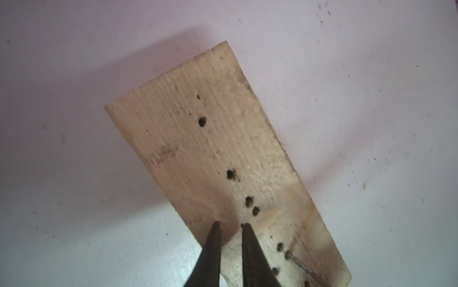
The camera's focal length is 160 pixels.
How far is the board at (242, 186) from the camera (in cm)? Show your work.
True size ~ 8.1 cm
Edge pixels: (182, 219), (290, 161)
Size in the image = sqrt((290 - 182)**2 + (219 - 161)**2) = 123 px
Depth = focal length * true size / size in the image = 160 * 8.1 / 123 = 10.5 cm
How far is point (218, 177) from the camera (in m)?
0.10
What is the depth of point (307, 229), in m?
0.12
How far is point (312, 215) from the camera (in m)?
0.12
